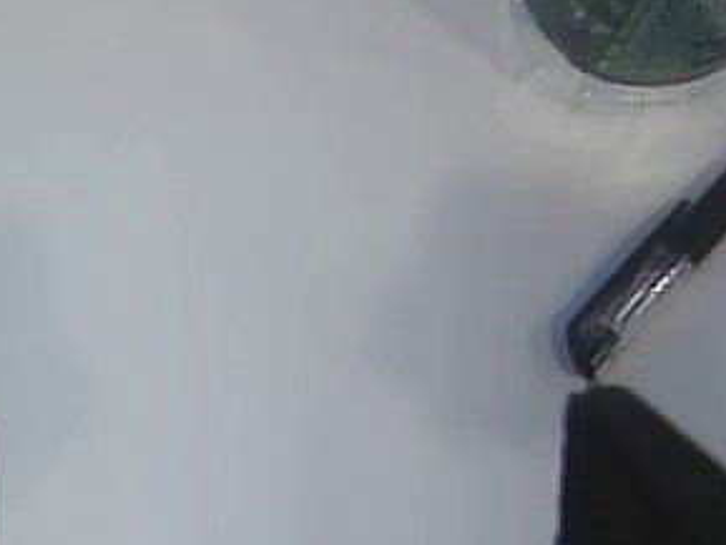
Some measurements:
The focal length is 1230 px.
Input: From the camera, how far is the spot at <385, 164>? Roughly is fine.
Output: about 0.32 m
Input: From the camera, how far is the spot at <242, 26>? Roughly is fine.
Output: about 0.32 m
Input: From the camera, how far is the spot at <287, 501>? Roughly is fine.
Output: about 0.30 m
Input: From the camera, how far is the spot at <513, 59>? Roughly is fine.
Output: about 0.32 m
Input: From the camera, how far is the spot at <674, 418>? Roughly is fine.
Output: about 0.31 m
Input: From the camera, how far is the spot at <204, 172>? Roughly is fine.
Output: about 0.31 m
